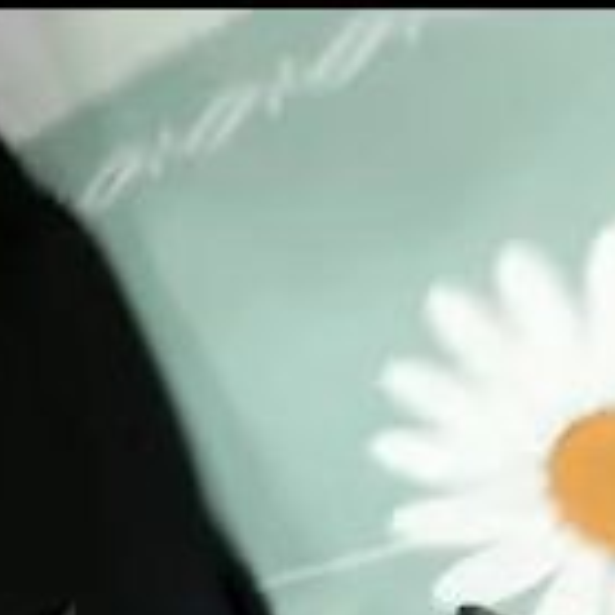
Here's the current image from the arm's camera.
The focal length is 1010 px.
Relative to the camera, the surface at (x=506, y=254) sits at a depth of 23.5 centimetres.
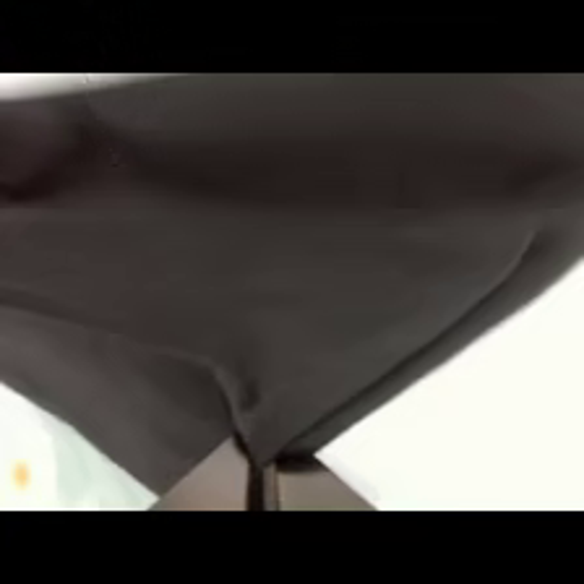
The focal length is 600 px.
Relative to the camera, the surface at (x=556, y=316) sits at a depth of 35.6 centimetres.
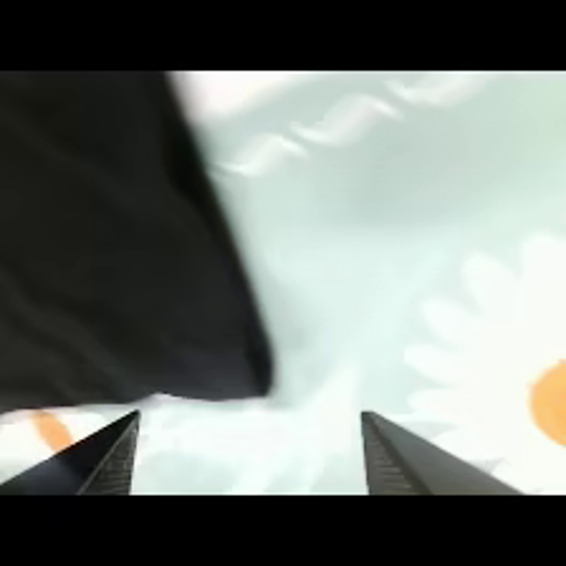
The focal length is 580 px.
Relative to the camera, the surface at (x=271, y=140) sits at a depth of 21.9 centimetres.
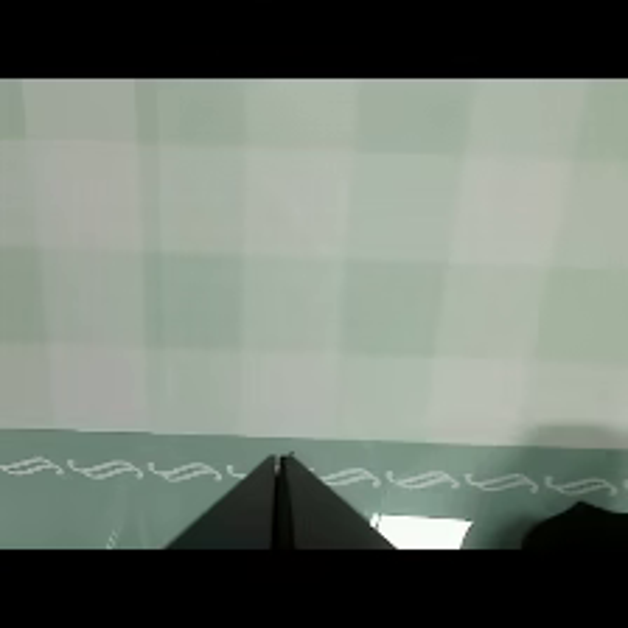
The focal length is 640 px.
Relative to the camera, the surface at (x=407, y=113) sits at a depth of 24.7 centimetres.
